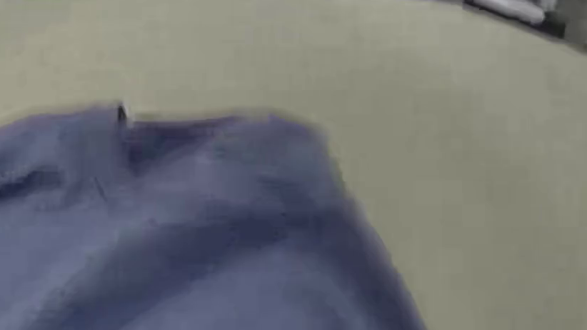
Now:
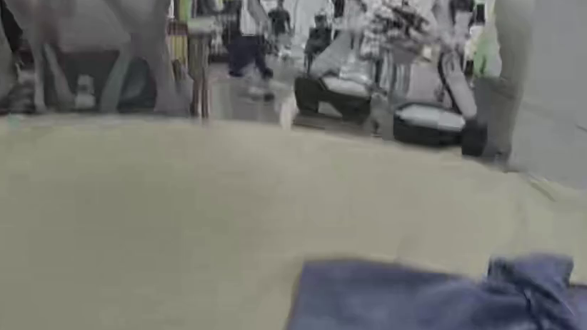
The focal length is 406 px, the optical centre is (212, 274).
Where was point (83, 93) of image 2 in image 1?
out of view
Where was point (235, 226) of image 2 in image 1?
[467, 138]
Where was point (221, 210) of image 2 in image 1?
[424, 103]
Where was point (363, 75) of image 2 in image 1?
out of view
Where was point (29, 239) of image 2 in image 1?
hidden
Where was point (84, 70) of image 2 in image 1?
out of view
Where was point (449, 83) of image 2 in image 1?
out of view
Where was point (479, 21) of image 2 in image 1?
out of view
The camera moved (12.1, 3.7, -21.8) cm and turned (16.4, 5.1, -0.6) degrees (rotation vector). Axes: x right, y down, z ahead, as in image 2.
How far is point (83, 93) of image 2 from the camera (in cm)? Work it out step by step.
Same point in image 1: out of view, so can't triangulate
Depth ≈ 102.4 cm
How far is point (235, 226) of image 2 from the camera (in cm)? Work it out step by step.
Same point in image 1: (467, 138)
Lens distortion: too large to triangulate
Depth ≈ 47.4 cm
